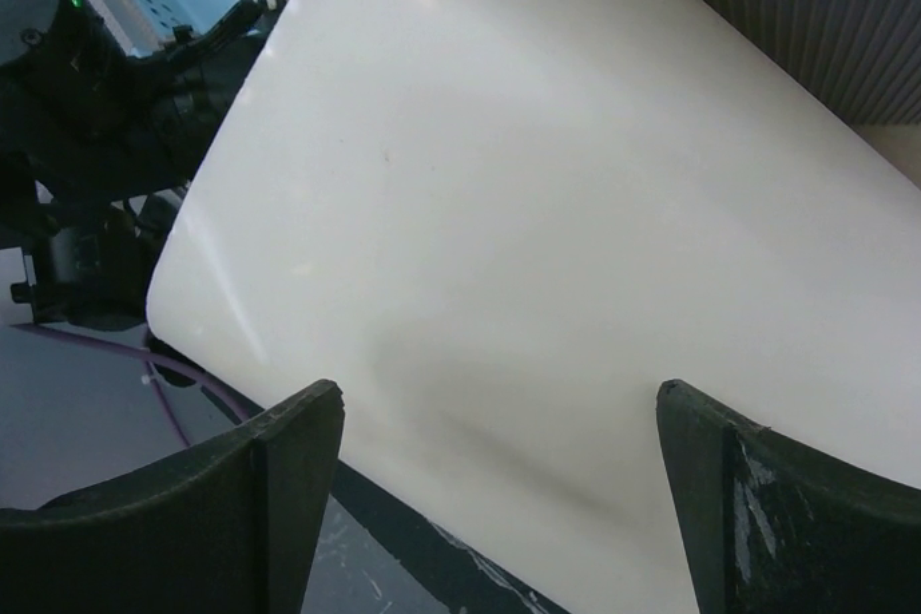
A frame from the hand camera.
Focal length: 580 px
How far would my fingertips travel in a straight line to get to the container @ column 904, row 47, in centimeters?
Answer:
20.4 centimetres.
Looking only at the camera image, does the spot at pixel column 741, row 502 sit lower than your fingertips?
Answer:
Yes.
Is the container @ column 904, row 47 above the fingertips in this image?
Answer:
Yes.
